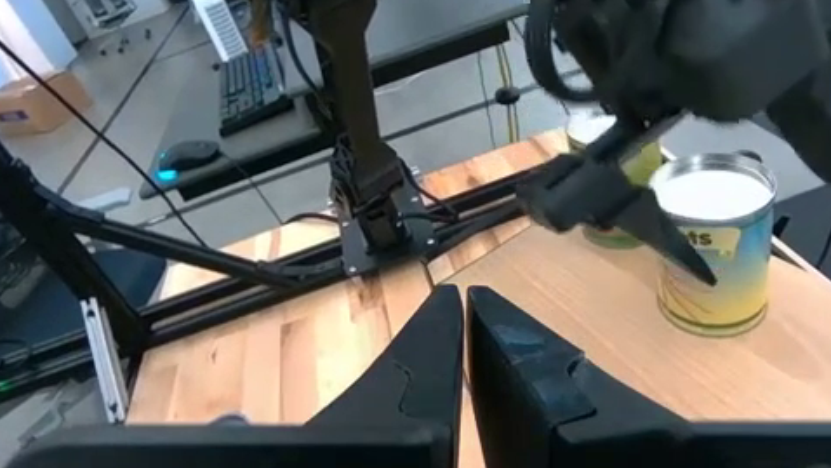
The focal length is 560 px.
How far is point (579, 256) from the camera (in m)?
0.452
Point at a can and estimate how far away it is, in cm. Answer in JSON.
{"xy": [715, 188], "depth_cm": 32.8}
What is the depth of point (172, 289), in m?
0.837
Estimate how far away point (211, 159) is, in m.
1.015
